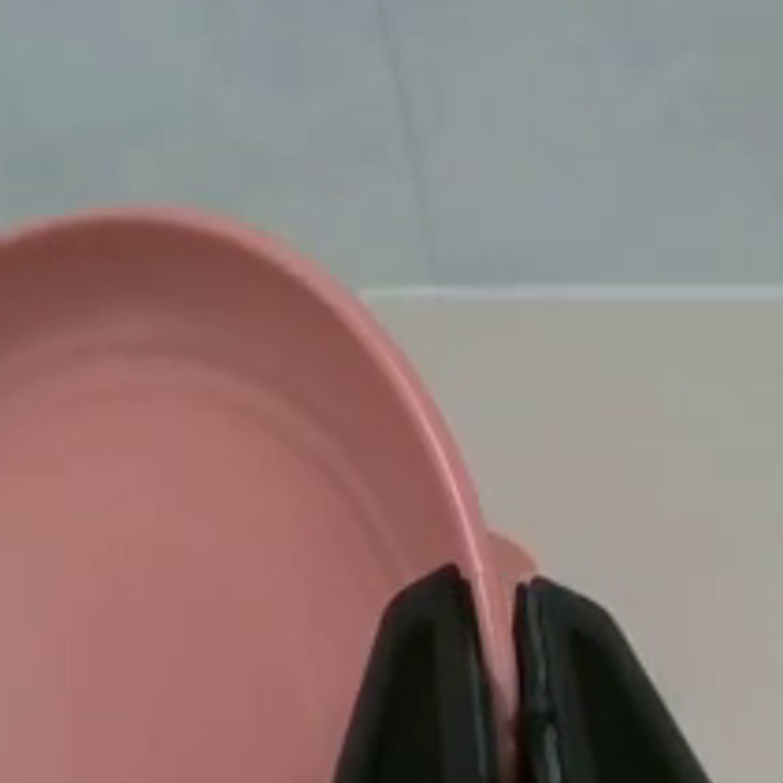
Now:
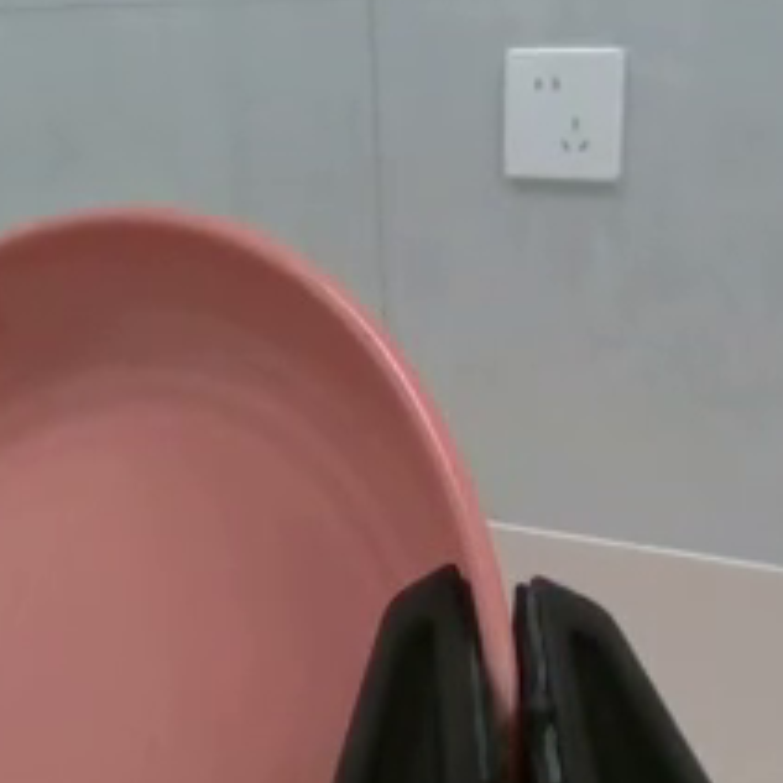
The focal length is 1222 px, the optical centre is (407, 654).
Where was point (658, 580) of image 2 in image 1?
[743, 332]
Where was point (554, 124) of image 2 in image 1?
out of view
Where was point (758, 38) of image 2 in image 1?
out of view
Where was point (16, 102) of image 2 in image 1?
out of view
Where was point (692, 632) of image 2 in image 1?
out of view
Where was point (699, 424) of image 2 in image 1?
[776, 135]
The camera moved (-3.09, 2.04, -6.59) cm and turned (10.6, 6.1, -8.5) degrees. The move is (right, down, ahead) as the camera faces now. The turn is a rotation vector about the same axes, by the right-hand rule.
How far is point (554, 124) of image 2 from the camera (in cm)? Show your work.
Match in image 1: out of view, so can't triangulate
Estimated depth ≈ 83.1 cm
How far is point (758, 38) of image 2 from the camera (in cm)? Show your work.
Match in image 1: out of view, so can't triangulate
Estimated depth ≈ 75.6 cm
